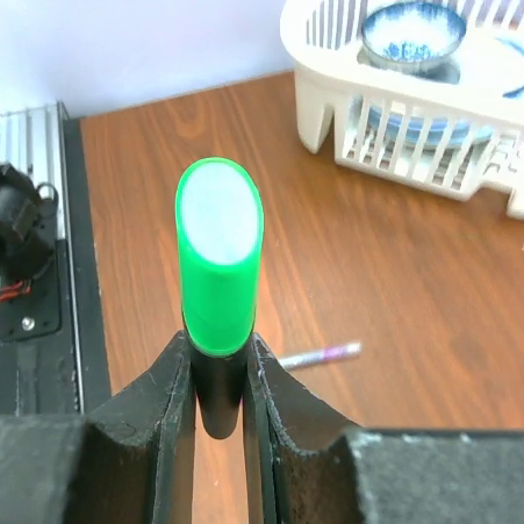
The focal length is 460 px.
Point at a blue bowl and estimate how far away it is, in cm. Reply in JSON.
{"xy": [413, 29], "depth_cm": 57.8}
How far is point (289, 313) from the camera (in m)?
0.508
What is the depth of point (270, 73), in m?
0.714
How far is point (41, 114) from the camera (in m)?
0.701
